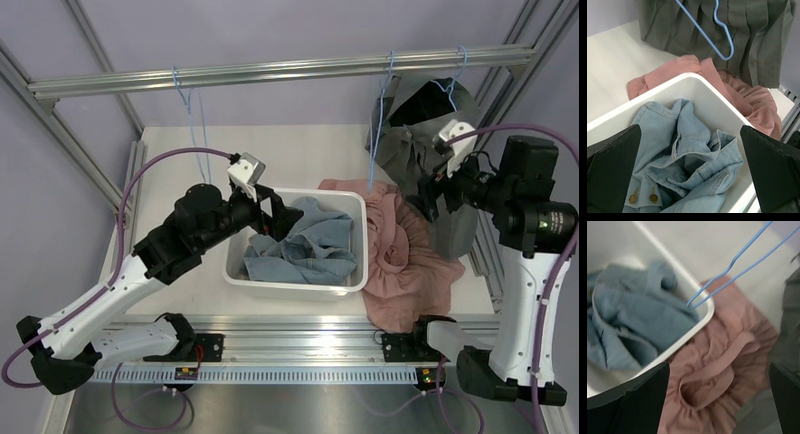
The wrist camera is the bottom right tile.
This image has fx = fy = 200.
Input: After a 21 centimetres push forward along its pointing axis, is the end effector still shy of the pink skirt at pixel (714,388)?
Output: no
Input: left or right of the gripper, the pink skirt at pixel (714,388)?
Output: left
